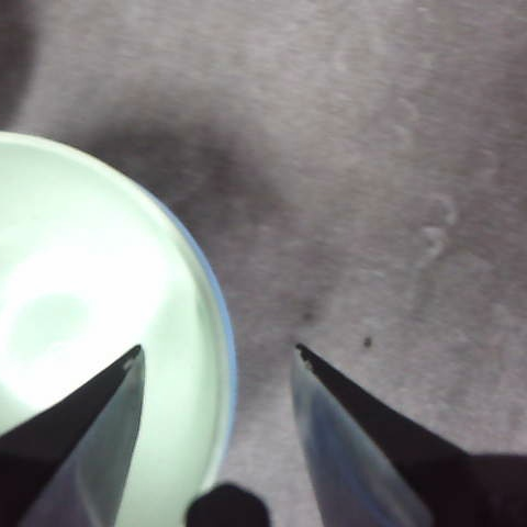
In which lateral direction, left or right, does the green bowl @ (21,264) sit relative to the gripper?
The green bowl @ (21,264)? left.

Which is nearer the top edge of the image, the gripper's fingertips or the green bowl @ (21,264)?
The green bowl @ (21,264) is closer to the top edge than the gripper's fingertips.

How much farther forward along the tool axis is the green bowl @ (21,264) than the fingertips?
That'd be 6.3 centimetres.

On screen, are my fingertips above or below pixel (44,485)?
The fingertips appear above pixel (44,485) in the 2D image.

